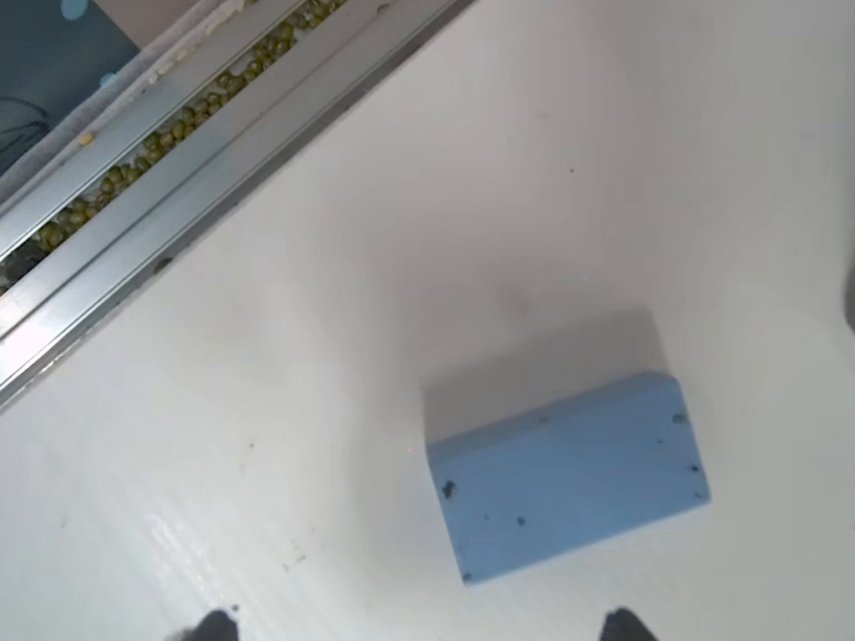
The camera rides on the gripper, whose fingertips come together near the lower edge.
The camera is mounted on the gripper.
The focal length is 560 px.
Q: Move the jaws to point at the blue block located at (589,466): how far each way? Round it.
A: Right by 4 cm, then up by 0 cm.
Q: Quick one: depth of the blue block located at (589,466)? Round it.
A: 13 cm.
